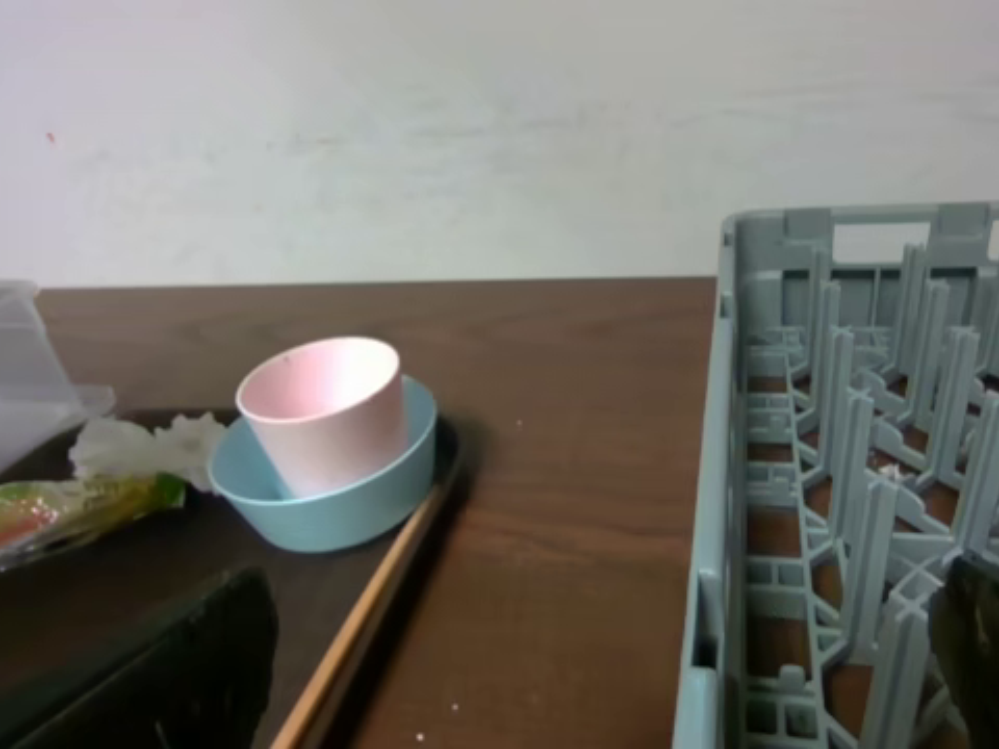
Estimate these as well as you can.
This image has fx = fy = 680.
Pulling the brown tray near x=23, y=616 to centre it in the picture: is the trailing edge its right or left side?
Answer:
left
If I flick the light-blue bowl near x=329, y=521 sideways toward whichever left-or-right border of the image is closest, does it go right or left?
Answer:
left
